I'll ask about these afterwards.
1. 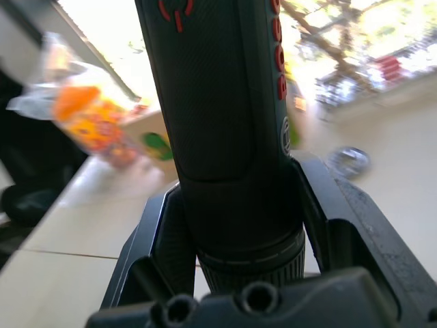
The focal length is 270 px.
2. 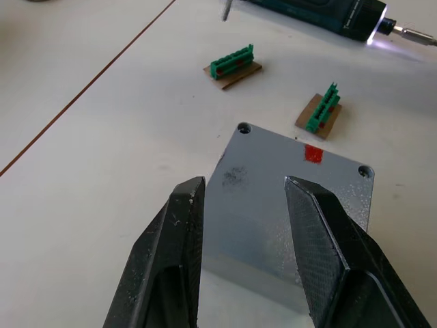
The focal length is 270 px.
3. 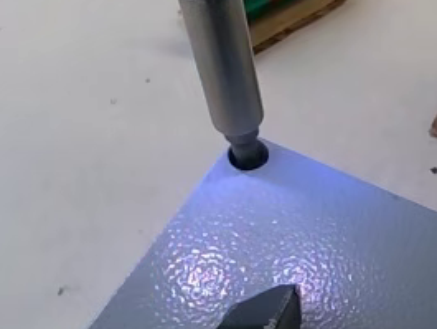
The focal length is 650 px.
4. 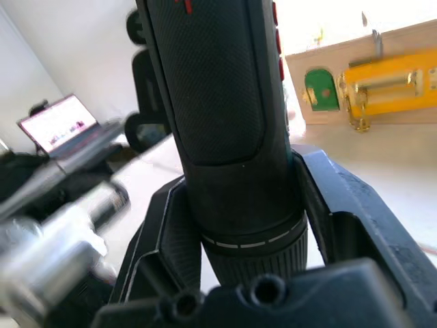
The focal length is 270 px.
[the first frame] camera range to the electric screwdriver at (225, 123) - 6 cm.
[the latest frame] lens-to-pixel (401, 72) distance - 34 cm.
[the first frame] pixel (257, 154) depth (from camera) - 7 cm.
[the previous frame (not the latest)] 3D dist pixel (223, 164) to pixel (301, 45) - 11 cm.
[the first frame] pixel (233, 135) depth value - 7 cm.
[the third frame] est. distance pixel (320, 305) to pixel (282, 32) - 14 cm.
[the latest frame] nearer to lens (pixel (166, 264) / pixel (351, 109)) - Pixel (166, 264).
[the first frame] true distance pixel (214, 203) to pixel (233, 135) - 2 cm.
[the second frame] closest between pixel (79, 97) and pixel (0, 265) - Pixel (0, 265).
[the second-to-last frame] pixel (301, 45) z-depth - 22 cm.
